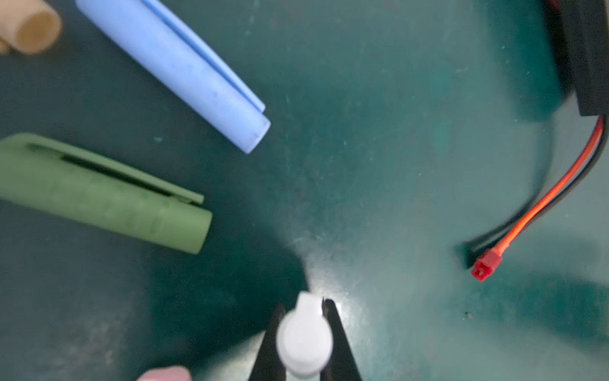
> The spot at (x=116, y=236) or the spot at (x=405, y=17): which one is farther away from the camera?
spot at (x=405, y=17)
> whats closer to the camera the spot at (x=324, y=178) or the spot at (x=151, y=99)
spot at (x=151, y=99)
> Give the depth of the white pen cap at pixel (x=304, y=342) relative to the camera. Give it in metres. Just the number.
0.069
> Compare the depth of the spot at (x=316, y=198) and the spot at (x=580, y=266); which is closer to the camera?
spot at (x=316, y=198)
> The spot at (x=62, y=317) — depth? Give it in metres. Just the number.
0.073
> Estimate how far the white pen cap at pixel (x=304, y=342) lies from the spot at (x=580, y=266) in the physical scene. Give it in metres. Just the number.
0.243
